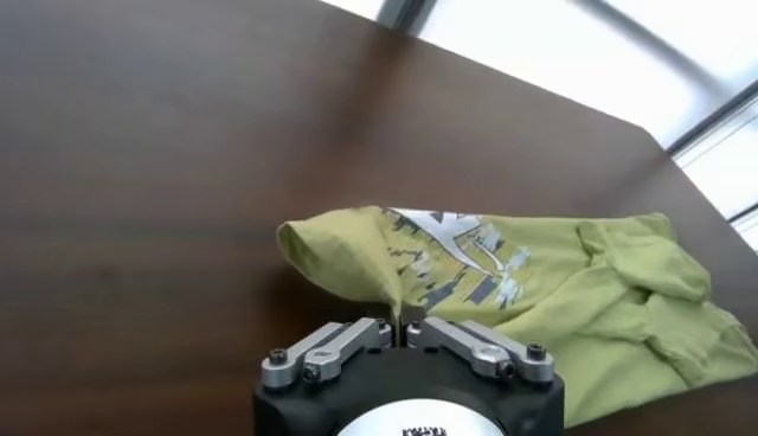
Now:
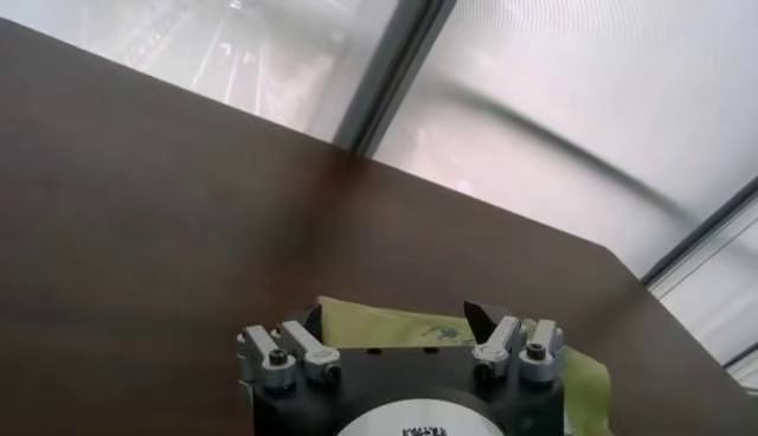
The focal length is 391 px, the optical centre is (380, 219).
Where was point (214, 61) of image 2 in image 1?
out of view
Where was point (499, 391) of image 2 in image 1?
on the gripper
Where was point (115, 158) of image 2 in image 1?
[199, 50]
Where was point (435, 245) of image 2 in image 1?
[501, 134]
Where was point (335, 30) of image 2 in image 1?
out of view
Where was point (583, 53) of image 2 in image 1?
out of view
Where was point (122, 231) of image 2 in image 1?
[242, 135]
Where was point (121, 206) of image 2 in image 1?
[229, 107]
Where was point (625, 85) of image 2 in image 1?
out of view
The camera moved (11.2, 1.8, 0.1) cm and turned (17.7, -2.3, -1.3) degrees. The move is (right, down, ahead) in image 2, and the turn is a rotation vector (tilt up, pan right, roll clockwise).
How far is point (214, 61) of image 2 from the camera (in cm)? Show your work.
Match in image 1: out of view, so can't triangulate
Depth ≈ 67.0 cm
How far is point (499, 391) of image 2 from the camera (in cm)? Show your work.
Match in image 1: it moves with the camera, so can't triangulate
Depth ≈ 14.7 cm
